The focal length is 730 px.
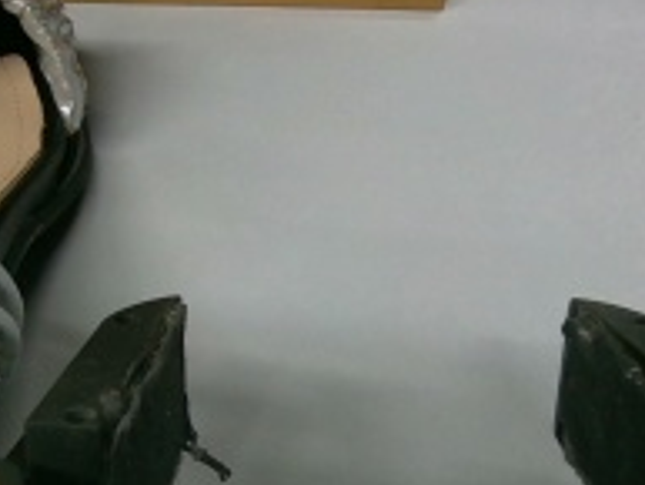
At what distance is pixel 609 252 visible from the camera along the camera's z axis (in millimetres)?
146

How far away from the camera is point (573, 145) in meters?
0.166

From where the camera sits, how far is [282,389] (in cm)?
13.7

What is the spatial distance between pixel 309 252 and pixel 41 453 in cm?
9.6

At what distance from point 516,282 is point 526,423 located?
30 mm

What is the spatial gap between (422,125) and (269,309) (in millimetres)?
61

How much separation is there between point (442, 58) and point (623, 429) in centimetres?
12.9

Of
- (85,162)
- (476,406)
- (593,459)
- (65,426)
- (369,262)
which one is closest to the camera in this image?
(65,426)

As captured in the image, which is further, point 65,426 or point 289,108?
point 289,108

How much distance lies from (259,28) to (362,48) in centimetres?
3.3

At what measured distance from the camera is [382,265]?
0.500 feet

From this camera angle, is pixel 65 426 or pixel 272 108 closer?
pixel 65 426

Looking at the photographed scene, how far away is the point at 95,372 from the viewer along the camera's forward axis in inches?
3.04

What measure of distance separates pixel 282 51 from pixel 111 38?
0.179ft

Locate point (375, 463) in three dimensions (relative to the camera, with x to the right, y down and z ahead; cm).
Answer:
(0.9, 3.9, 12.5)

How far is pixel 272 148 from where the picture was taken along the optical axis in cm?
17.9

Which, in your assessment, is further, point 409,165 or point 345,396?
point 409,165

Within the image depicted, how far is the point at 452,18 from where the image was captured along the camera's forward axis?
0.659 feet

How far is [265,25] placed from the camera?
212 millimetres

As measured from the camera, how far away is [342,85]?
0.190 meters

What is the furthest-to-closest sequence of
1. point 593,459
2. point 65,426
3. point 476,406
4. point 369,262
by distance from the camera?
point 369,262 > point 476,406 > point 593,459 > point 65,426

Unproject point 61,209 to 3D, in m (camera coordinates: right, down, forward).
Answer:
(-0.058, -0.007, 0.162)

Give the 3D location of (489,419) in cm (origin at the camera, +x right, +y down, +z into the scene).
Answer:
(3.0, 3.2, 12.8)
